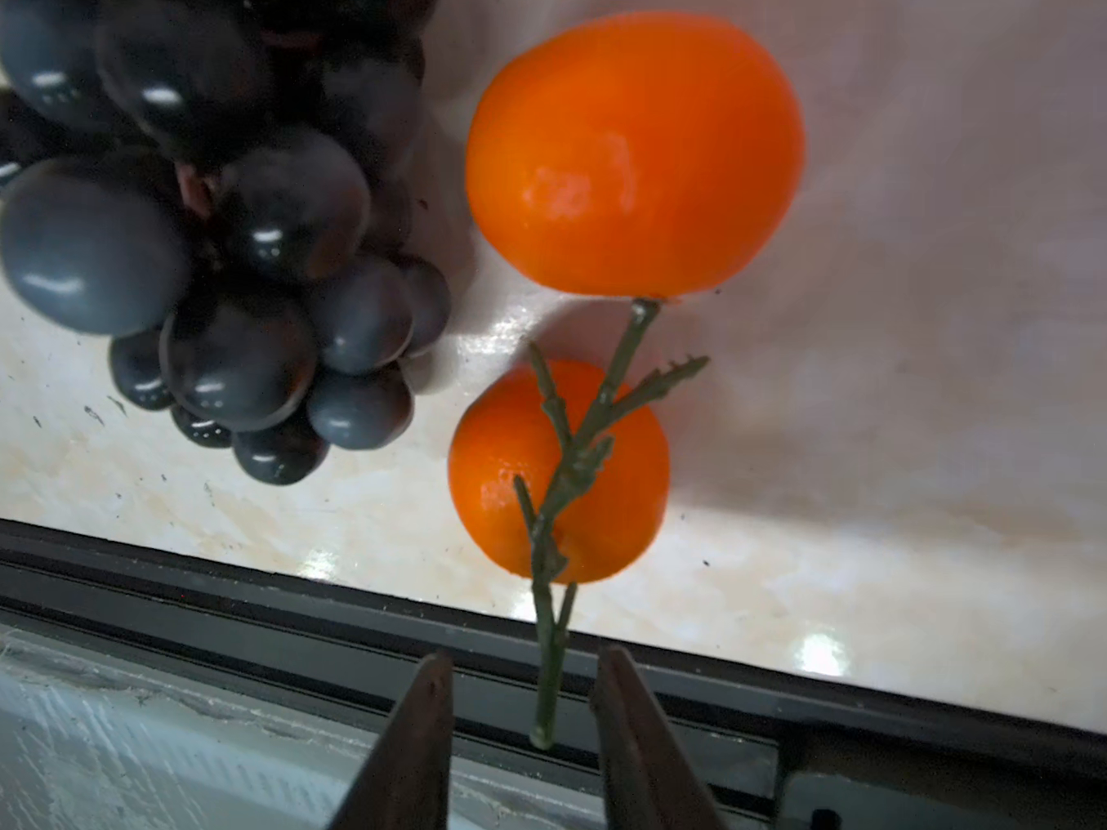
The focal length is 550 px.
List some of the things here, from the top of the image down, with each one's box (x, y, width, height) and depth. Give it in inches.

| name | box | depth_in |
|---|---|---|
| orange tomato | [466, 12, 340, 285] | 2.4 |
| orange tomato | [449, 361, 221, 222] | 3.8 |

